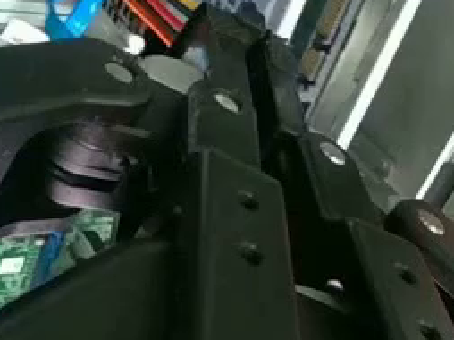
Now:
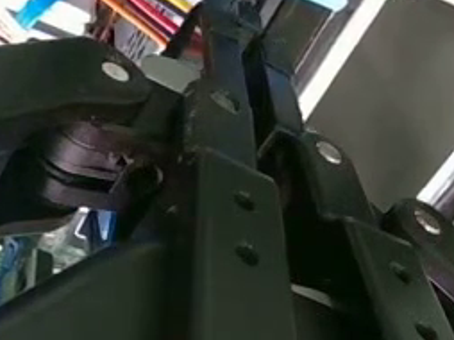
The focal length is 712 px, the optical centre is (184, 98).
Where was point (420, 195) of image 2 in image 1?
out of view
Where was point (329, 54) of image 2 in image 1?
[405, 7]
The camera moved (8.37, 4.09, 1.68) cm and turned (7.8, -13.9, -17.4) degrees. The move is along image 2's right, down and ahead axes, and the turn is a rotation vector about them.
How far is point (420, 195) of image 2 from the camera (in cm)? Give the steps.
Same point in image 1: out of view, so can't triangulate
Estimated depth ~ 19.2 cm
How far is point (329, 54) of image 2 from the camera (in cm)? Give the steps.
Same point in image 1: (405, 7)
Lens distortion: small
Without the rotation = (405, 7) rotated by (-7.8, 13.9, 17.4) degrees = (616, 205)
Shift in x = 616 - 329 = 287 px
Pixels from centre = 616 - 184 = 432 px
Depth = (focal length * move right - pixels from centre * move ahead) / shift = (712 * 8.37 - 432 * 1.68) / 287 = (5959.44 - 725.76) / 287 = 5233.68 / 287 = 18.2 cm
